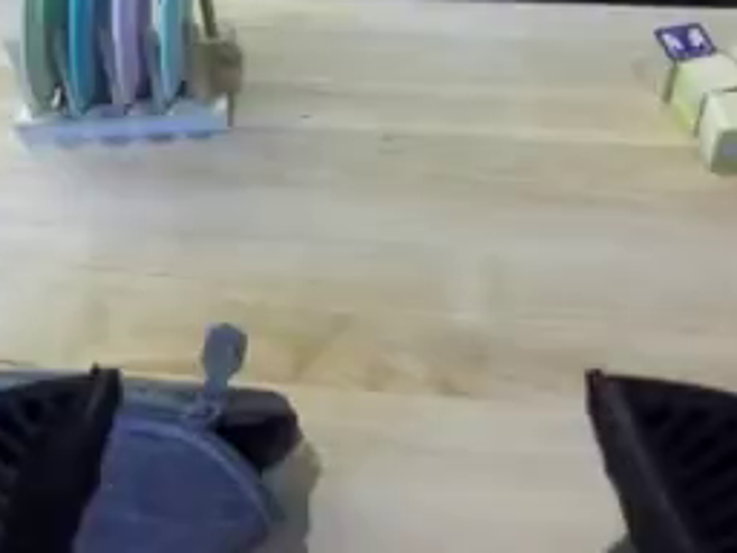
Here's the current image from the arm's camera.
farther item, the bag @ (165, 479) vs the surface at (528, 145): the surface at (528, 145)
the surface at (381, 531) depth (from camera): 460 millimeters
the surface at (223, 531) minus the surface at (729, 433) depth: 271 millimeters
nearer the camera, the surface at (73, 361) or the surface at (346, 122): the surface at (73, 361)
lens-to-surface at (473, 61) distance: 663 millimeters
est. distance the bag @ (165, 479) to the surface at (381, 531): 105 millimeters
